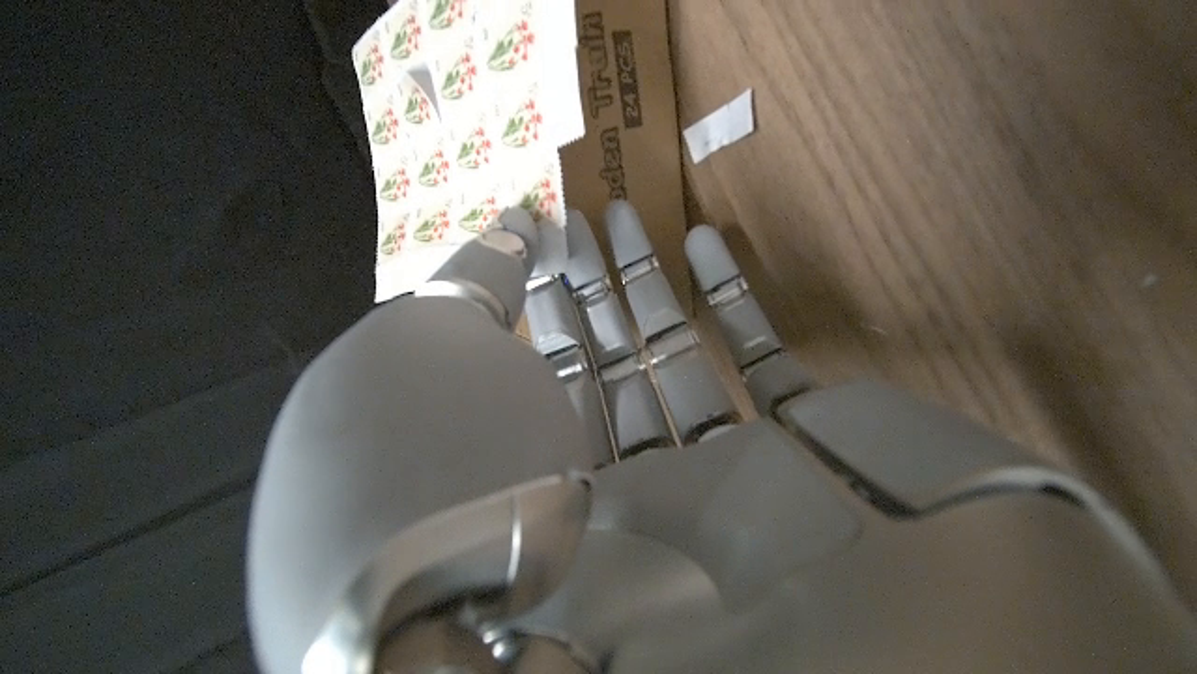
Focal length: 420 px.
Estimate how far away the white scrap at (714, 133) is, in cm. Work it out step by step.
Real span ≈ 3.1 cm
Endpoints: (687, 151), (755, 107)
Span in the image = √((755 - 687)² + (151 - 107)²) = 81 px
Distance = focal length × real span / span in the image = 420 × 3.1 / 81 = 16.1 cm
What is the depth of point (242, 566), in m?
0.340
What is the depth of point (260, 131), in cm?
43.8
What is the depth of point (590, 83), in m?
0.156
